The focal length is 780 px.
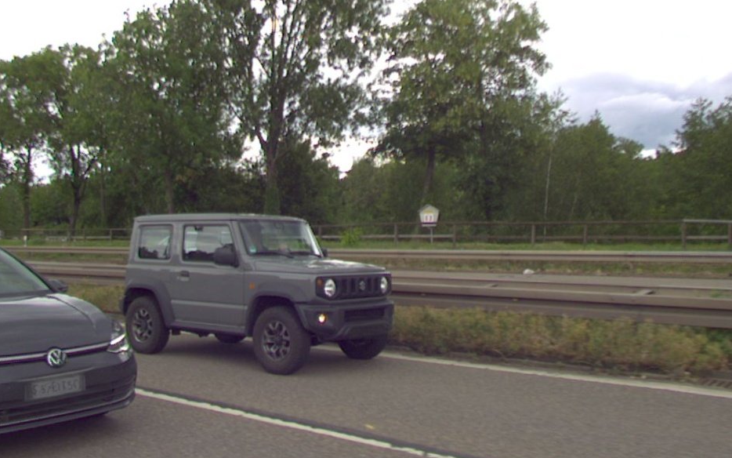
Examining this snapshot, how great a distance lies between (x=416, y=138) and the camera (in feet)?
118

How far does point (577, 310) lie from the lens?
9.13 metres

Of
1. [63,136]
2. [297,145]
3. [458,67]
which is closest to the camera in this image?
[458,67]

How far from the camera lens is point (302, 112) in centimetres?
3846

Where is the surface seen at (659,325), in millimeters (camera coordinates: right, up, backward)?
(3247, -1040, -8977)

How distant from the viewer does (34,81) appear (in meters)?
50.8

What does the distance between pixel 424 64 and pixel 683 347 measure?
82.5 feet

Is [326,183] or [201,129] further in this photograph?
[326,183]

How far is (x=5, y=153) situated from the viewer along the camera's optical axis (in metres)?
54.3

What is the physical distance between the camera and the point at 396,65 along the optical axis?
127ft

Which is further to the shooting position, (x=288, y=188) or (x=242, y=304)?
(x=288, y=188)

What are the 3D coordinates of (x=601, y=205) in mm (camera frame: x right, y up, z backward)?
(10596, 1069, -36320)

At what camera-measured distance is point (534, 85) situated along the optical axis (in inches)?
1379

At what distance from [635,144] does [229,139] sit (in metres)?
21.9

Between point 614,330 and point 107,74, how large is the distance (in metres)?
31.9

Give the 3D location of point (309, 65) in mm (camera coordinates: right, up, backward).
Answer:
(-3052, 8463, -41425)

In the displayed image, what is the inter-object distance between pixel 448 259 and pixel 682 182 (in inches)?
475

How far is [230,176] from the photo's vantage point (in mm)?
46949

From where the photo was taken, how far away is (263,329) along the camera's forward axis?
31.8ft

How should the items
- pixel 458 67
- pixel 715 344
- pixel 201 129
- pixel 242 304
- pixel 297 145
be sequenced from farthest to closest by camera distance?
1. pixel 297 145
2. pixel 201 129
3. pixel 458 67
4. pixel 242 304
5. pixel 715 344

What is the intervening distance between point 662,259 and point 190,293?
707 inches

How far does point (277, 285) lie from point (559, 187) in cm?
2943

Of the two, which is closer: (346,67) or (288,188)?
(346,67)
